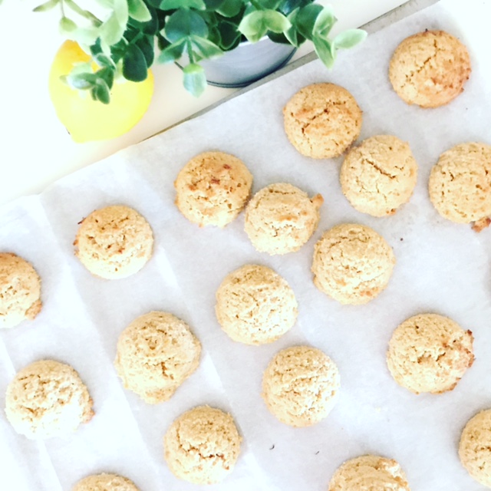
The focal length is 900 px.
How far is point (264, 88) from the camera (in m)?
0.554
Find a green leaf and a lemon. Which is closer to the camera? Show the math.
Green leaf: at (262, 24), depth ~ 41.8 cm
Lemon: at (90, 110), depth ~ 51.5 cm
Depths: 41.8 < 51.5
Answer: green leaf
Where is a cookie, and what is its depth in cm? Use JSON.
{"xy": [156, 356], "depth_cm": 54.6}
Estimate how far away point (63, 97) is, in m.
0.516
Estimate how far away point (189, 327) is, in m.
0.563
